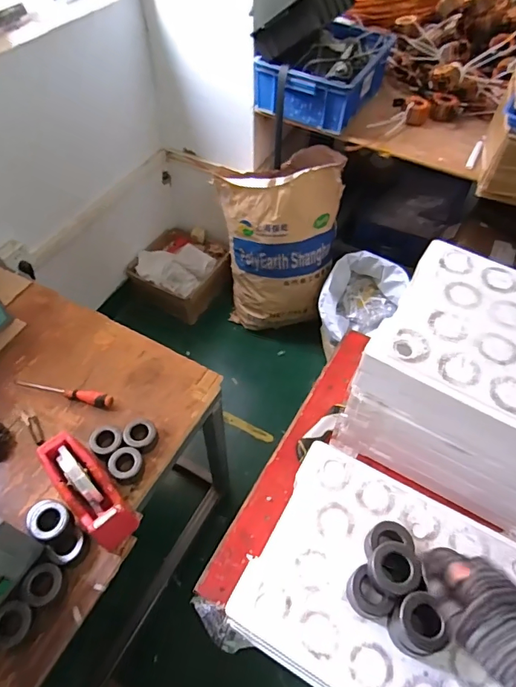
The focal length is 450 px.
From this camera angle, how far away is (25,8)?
110.6 cm

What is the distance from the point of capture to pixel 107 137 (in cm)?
144.0

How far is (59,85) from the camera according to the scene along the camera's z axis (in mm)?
1246

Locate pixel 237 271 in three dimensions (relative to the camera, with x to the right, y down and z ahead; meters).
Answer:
(-0.075, -0.266, 1.655)

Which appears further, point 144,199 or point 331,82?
point 144,199

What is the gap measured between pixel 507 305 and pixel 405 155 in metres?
0.787

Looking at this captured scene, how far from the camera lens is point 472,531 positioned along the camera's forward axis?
2.146ft

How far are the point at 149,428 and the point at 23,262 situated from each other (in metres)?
0.745

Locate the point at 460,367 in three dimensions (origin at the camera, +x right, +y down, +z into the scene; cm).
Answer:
(27.3, 3.2, 60.7)

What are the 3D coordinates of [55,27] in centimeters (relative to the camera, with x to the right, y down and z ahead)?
(-52.4, -81.7, 116.2)

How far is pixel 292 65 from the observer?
1.257 metres

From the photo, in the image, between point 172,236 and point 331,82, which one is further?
point 172,236

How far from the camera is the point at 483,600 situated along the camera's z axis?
0.420 meters

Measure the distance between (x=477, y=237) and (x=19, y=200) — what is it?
1.493m

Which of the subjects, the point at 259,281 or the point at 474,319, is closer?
the point at 474,319

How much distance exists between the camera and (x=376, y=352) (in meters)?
0.631

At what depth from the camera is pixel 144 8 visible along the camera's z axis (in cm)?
132.0

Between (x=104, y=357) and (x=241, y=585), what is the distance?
566 mm

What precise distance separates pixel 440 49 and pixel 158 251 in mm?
1214

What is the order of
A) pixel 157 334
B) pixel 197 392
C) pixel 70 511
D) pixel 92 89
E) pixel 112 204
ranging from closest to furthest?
pixel 70 511 < pixel 197 392 < pixel 92 89 < pixel 112 204 < pixel 157 334

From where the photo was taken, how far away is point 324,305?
153.4 centimetres

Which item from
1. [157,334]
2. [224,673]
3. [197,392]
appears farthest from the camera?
[157,334]

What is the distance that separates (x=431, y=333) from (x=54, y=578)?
697 millimetres
